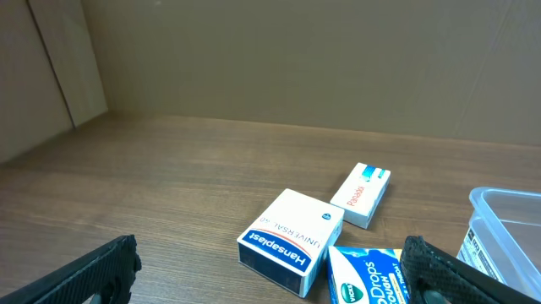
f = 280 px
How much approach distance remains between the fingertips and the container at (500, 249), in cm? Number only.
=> 6.7
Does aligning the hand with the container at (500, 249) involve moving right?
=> Yes.
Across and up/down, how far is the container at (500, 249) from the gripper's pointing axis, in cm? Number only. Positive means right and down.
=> [15.7, 6.8]
